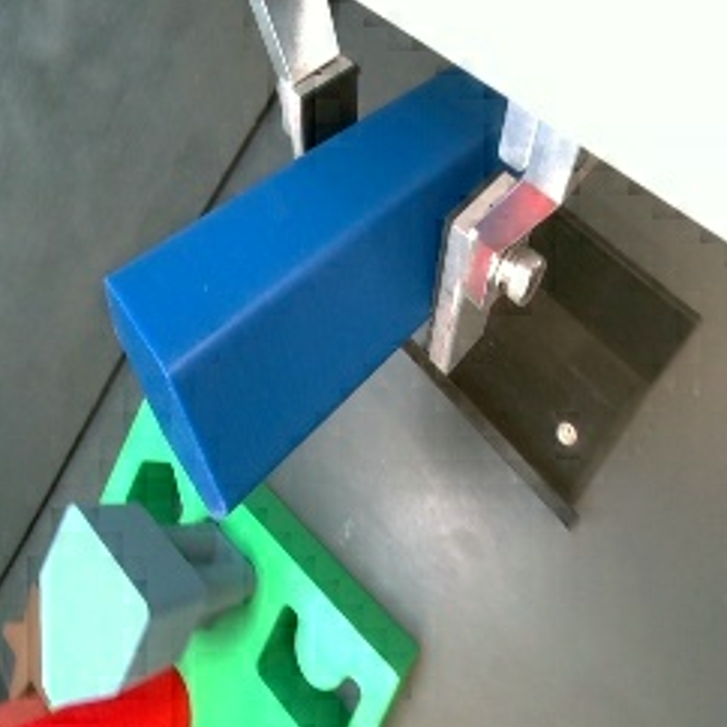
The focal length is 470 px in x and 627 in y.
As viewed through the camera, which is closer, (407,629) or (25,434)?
(407,629)

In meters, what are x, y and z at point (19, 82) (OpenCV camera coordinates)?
(-0.253, -0.155, 0.339)

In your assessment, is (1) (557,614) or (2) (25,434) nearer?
(1) (557,614)

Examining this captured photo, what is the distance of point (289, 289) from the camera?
0.341 ft

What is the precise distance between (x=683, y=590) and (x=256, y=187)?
27.8 centimetres

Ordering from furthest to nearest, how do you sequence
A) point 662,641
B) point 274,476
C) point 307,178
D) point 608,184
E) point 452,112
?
point 274,476 → point 608,184 → point 662,641 → point 452,112 → point 307,178

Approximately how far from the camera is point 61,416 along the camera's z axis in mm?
412

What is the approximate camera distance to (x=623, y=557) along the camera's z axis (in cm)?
27.2

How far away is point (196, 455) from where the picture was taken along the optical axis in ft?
0.342

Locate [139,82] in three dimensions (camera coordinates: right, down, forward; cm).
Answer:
(-17.4, -16.4, 36.1)

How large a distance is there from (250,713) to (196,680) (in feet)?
0.140

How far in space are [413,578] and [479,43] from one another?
0.906 ft

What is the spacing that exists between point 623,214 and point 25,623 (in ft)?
1.384

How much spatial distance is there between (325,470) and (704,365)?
24.0 centimetres

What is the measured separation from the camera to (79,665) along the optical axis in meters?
0.206

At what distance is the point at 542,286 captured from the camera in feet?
0.979

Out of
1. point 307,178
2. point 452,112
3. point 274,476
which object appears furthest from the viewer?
point 274,476

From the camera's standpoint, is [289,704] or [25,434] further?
[25,434]

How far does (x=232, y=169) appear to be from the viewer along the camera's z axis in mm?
405

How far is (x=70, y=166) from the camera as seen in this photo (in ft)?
1.190

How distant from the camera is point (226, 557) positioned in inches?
11.49

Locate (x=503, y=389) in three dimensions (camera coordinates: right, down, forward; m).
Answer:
(0.088, 0.012, 0.299)

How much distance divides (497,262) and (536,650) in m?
0.235
